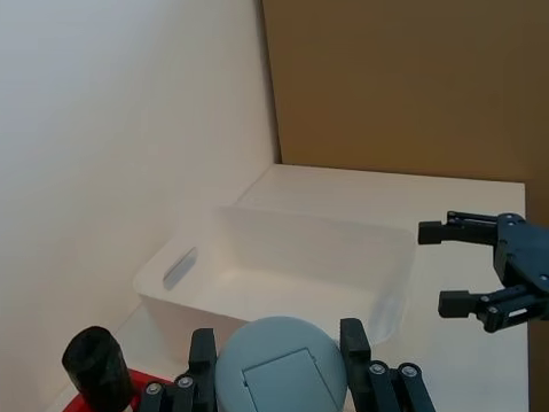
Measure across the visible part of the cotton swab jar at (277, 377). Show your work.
Actual size ≈ 4.7 cm
Endpoints: (216, 384), (343, 370)
Size in pixels = √((343 − 216)² + (384 − 370)²) = 128 px
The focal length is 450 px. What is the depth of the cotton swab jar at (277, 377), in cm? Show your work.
Depth = focal length × actual size ÷ size in pixels = 450 × 4.7 ÷ 128 = 16.5 cm
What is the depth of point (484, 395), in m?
0.476
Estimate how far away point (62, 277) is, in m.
0.526
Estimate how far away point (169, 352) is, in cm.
56.1
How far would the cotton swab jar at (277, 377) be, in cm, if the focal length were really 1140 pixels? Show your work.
Depth = focal length × actual size ÷ size in pixels = 1140 × 4.7 ÷ 128 = 41.9 cm
